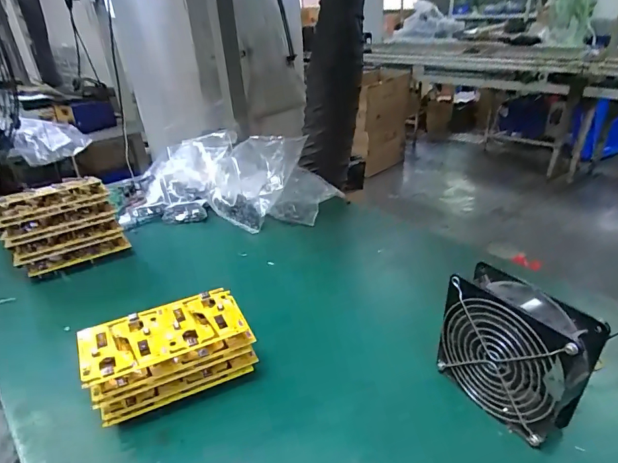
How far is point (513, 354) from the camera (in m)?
0.343
